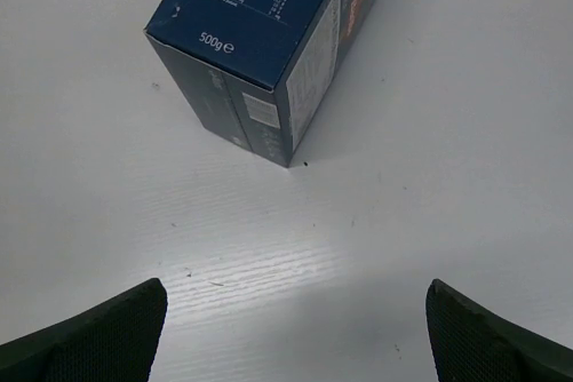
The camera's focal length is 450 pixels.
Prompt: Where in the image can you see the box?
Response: x=254, y=44

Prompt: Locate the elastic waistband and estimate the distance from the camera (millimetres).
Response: I can't see the elastic waistband here.

